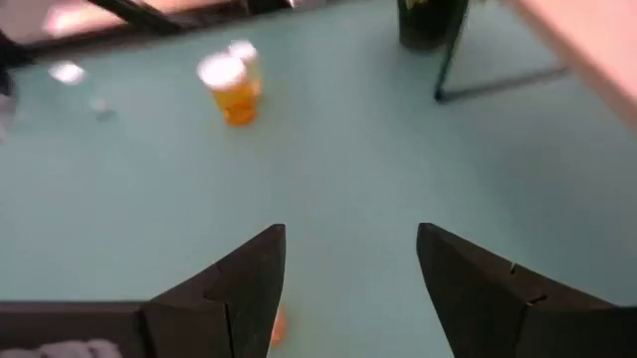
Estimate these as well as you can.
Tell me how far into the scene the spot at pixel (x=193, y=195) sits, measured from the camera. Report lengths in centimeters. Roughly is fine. That's 32 cm.
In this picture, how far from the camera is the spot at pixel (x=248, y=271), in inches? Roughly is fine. I'd estimate 3 in.
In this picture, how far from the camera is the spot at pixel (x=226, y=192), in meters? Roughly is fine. 0.32 m from the camera.
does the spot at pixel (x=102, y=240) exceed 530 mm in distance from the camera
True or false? False.
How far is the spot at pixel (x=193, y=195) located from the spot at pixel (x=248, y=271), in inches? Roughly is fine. I get 11 in.
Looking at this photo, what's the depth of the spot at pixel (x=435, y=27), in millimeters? The depth is 368 mm.
